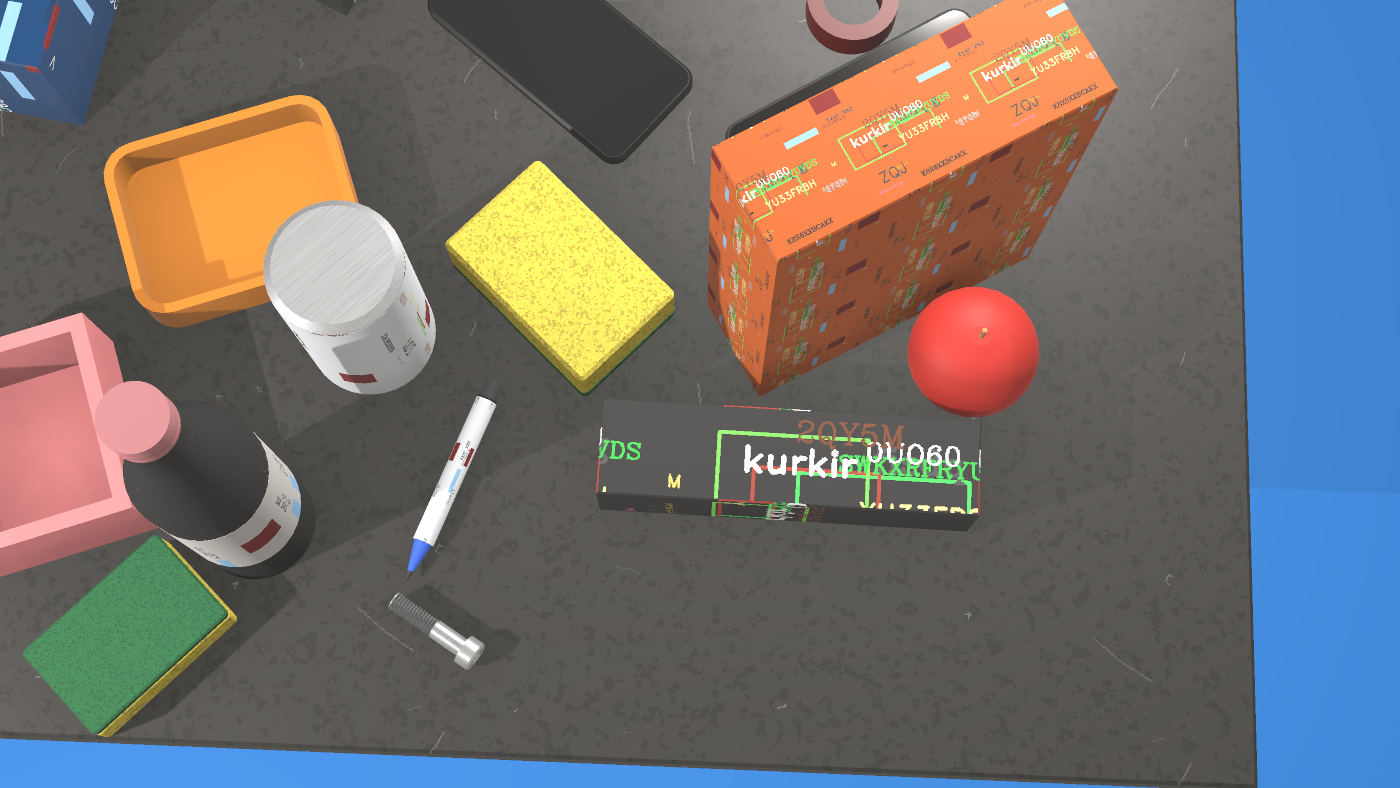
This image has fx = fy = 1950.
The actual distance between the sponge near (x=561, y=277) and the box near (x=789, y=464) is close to 15.2cm.
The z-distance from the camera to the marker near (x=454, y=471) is 99.8cm.
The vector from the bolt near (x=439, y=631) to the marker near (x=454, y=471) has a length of 8.2cm.
